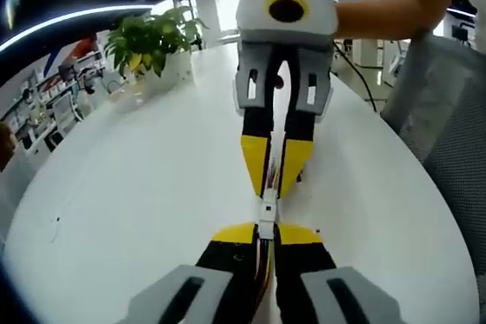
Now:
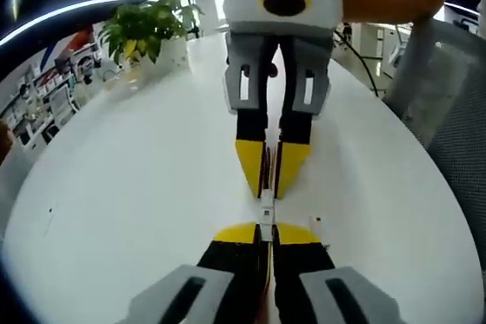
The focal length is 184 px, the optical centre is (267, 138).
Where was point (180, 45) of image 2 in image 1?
[184, 59]
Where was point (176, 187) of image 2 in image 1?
[185, 197]
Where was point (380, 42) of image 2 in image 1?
[380, 51]
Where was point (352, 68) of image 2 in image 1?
[351, 81]
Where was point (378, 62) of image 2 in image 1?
[379, 72]
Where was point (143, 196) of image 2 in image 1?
[152, 205]
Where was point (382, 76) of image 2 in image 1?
[383, 85]
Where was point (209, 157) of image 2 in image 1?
[217, 169]
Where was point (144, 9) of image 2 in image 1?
[149, 23]
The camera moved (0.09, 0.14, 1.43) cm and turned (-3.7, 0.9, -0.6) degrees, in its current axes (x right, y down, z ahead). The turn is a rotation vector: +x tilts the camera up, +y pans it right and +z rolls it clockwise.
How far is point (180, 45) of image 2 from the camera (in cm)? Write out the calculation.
In image 1: (184, 59)
Lens distortion: too large to triangulate
Estimated depth ≈ 51.7 cm
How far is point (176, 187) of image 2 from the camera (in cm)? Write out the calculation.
In image 1: (185, 197)
Lens distortion: too large to triangulate
Estimated depth ≈ 17.0 cm
